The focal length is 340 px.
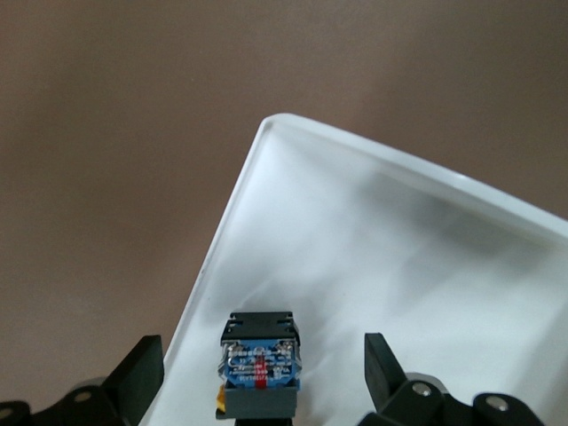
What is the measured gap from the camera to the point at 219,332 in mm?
182

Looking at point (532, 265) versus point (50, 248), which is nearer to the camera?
point (532, 265)

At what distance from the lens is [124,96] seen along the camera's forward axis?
35.7 cm

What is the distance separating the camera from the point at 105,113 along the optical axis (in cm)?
35.9

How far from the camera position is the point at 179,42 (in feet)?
1.146

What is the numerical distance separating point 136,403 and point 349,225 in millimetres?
119

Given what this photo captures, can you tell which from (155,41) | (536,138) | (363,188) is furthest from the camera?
(536,138)

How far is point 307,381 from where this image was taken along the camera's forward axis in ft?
0.599

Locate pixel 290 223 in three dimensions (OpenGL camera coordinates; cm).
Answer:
(0.2, -0.4, -17.4)

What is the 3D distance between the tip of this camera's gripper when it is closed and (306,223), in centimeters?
6.0

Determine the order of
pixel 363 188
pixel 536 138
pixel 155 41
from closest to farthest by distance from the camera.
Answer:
pixel 363 188
pixel 155 41
pixel 536 138

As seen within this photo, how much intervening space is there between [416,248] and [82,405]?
0.508 feet

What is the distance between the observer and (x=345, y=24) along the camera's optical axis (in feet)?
1.155

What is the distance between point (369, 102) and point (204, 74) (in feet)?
0.578

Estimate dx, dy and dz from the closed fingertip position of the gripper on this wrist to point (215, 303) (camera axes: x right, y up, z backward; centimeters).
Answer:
(-2.7, 1.2, -1.7)

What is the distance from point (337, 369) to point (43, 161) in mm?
369

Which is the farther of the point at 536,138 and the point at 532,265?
the point at 536,138

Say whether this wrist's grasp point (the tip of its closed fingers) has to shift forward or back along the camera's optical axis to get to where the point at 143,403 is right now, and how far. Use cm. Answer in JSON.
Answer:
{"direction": "back", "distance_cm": 3.5}

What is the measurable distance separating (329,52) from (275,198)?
249mm

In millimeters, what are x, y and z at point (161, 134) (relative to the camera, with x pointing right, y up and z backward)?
(-133, 85, -363)

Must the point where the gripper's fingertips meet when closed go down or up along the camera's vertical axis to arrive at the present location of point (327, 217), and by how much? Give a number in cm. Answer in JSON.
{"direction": "up", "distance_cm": 5.8}

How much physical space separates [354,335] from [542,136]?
34.8 centimetres

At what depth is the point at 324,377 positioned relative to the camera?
184mm

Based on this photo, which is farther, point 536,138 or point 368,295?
point 536,138

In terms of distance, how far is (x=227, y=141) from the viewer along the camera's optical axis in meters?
0.366

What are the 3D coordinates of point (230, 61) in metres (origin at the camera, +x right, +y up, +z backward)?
(-0.058, 0.158, -0.355)

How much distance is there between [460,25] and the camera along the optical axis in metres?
0.355
